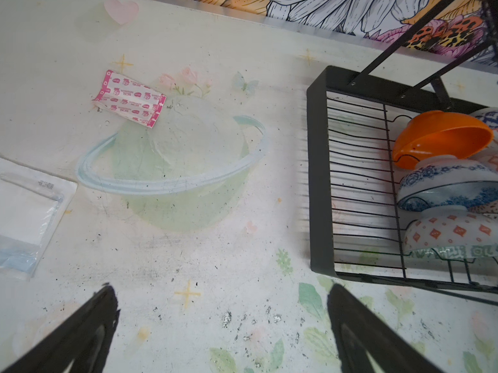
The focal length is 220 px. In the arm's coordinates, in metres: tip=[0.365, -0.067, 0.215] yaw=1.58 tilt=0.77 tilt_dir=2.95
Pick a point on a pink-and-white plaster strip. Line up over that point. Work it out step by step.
Pink-and-white plaster strip: pixel (129, 99)
Going straight down, the gripper lands at: (192, 262)
Gap right in the picture ≈ -0.098 m
Gap up in the picture ≈ 0.213 m
Picture right, in the arm's axes = (cos(yaw), sin(yaw)) = (cos(1.58), sin(1.58)) = (-0.009, 1.000)
Picture up, in the arm's axes = (-sin(yaw), cos(yaw)) = (-1.000, -0.009)
Move = gap right × picture right + gap up × picture up = -0.098 × (-0.009, 1.000) + 0.213 × (-1.000, -0.009) = (-0.212, -0.100) m
New position = tip + move = (0.365, -0.067) + (-0.212, -0.100) = (0.153, -0.167) m
Length of the move = √((-0.212)² + (-0.100)²) = 0.234 m
Lined up to begin with (within 0.02 m)? 0.234 ≥ 0.02, so no
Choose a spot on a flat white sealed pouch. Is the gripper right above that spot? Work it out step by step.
Flat white sealed pouch: pixel (7, 217)
Going straight down, the gripper lands at: (192, 262)
Gap right in the picture ≈ -0.217 m
Gap up in the picture ≈ 0.051 m
Picture right, in the arm's axes = (cos(yaw), sin(yaw)) = (cos(1.58), sin(1.58)) = (-0.009, 1.000)
Picture up, in the arm's axes = (-sin(yaw), cos(yaw)) = (-1.000, -0.009)
Move = gap right × picture right + gap up × picture up = -0.217 × (-0.009, 1.000) + 0.051 × (-1.000, -0.009) = (-0.049, -0.217) m
New position = tip + move = (0.365, -0.067) + (-0.049, -0.217) = (0.316, -0.284) m
Length of the move = √((-0.049)² + (-0.217)²) = 0.222 m
Lined up (within 0.02 m)? 0.222 ≥ 0.02, so no
